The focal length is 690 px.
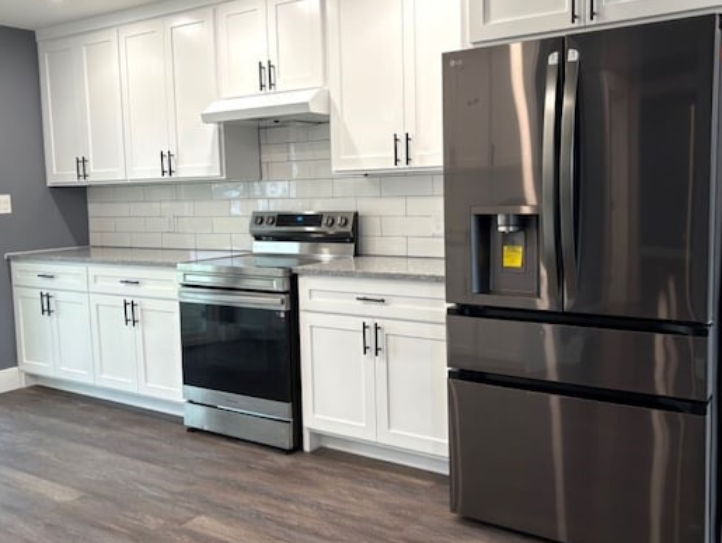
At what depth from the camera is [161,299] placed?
3.94 meters

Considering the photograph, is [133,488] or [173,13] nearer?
[133,488]

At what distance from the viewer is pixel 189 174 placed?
4168 mm

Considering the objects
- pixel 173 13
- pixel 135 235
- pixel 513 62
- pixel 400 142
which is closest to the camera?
pixel 513 62

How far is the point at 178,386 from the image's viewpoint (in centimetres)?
395

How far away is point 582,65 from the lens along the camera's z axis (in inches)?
86.5

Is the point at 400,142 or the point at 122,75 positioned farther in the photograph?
the point at 122,75

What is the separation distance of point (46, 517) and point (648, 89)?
282 centimetres

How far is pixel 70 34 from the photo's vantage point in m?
4.61

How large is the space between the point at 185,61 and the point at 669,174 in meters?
2.96

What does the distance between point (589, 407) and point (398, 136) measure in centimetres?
161

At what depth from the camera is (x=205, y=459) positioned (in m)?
3.44

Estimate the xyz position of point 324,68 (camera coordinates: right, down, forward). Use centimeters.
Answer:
(-19, -105, 353)

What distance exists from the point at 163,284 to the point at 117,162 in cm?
111

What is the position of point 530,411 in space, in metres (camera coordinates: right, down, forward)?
(0.60, 0.50, 2.44)

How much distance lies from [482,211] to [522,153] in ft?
0.80

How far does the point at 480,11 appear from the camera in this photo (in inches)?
100

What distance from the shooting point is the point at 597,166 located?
220 cm

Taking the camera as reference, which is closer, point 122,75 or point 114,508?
point 114,508

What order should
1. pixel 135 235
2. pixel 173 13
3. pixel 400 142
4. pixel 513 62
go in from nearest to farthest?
pixel 513 62 → pixel 400 142 → pixel 173 13 → pixel 135 235

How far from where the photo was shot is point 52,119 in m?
4.82

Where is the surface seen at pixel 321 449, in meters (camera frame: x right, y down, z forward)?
(-0.20, 0.90, 3.51)

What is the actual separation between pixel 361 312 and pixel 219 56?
5.87 ft
